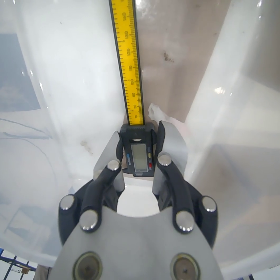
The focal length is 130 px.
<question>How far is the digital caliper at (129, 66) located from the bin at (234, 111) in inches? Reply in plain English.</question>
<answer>Looks like 3.9 inches.</answer>
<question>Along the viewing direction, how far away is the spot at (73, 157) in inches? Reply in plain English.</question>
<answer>Estimated at 6.3 inches.</answer>
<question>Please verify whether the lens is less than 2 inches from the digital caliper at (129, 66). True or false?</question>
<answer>false</answer>
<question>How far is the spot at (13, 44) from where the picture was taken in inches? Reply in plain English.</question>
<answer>It's roughly 3.5 inches from the lens.</answer>
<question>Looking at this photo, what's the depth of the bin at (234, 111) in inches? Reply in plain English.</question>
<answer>4.4 inches from the camera.</answer>
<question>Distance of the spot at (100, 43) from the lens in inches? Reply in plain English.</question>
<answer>3.5 inches.</answer>
